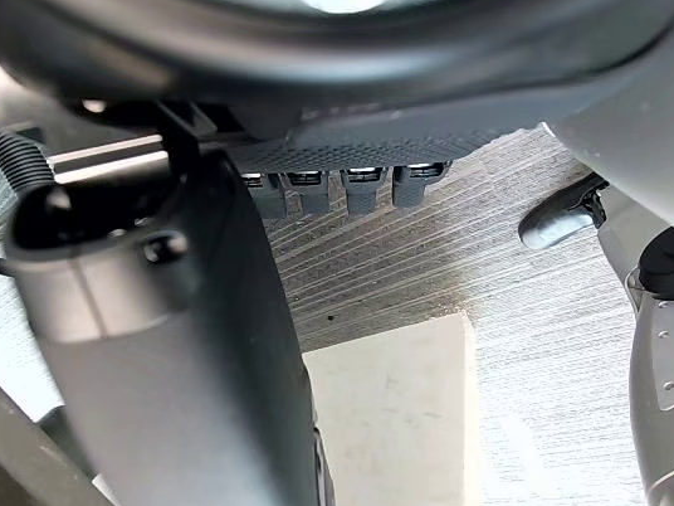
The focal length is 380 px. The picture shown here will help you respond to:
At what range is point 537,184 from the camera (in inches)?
23.84

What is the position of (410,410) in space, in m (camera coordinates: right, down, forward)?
(0.113, 0.242, 0.582)

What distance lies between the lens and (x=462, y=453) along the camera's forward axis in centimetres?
49.2

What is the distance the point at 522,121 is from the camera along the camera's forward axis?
0.061 m

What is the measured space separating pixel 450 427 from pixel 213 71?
58.1 centimetres

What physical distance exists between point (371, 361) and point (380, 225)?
0.256 meters

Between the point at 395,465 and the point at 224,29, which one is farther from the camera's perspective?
the point at 395,465

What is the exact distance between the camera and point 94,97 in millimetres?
49

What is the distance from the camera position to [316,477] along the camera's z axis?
0.275 ft

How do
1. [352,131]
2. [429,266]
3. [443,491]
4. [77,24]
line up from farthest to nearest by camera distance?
[429,266], [443,491], [352,131], [77,24]

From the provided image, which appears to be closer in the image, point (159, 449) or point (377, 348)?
point (159, 449)

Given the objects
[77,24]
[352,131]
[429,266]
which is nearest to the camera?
[77,24]

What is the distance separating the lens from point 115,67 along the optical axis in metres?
0.044

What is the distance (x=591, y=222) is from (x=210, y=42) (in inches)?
25.87

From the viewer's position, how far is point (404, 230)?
693mm

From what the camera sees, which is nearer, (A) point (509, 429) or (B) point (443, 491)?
(B) point (443, 491)

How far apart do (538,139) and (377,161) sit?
59.5 centimetres

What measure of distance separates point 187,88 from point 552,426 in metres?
1.005

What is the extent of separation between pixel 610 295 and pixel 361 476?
52.8 centimetres

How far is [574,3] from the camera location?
0.136 ft

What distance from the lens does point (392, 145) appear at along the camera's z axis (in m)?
0.071

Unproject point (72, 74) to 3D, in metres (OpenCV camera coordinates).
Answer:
(-0.031, -0.021, 0.045)

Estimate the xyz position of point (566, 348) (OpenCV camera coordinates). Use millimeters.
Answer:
(444, 184, 737)
